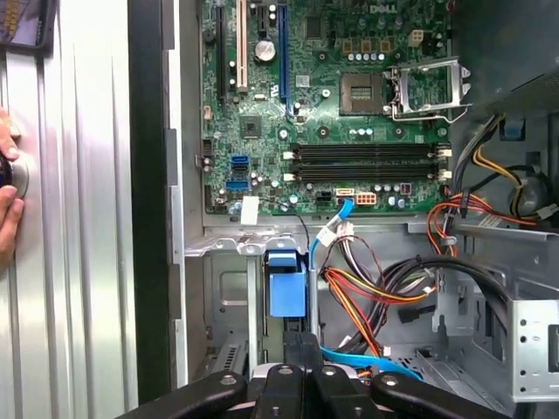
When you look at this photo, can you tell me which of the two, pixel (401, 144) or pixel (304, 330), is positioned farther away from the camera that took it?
Looks like pixel (401, 144).
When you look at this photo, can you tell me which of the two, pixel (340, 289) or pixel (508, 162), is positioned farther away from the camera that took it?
Looks like pixel (508, 162).
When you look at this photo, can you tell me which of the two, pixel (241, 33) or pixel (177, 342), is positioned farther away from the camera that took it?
Looks like pixel (241, 33).
